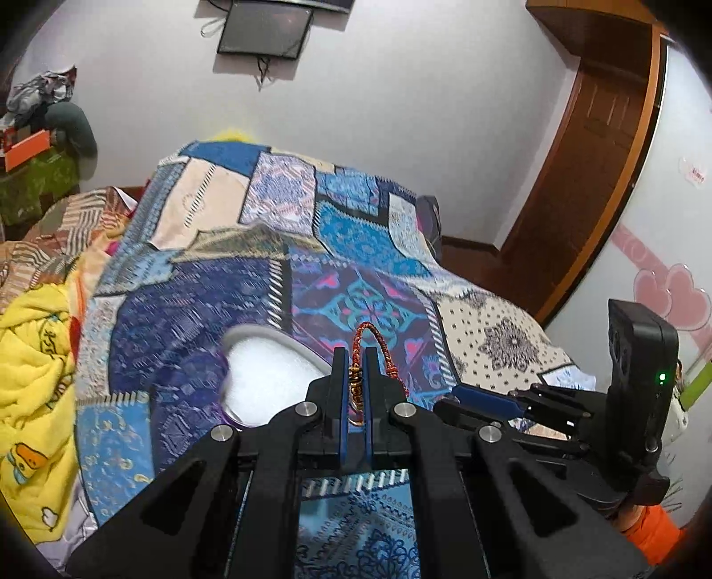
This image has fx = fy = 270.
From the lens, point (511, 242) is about 79.4 inches away.
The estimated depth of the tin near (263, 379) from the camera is 8.0 inches.
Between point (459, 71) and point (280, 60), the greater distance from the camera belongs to point (459, 71).
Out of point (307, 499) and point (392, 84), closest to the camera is point (307, 499).
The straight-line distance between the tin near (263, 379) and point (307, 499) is 4.0 inches.
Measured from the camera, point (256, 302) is 10.9 inches away.
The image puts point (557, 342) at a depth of 41.2 inches.
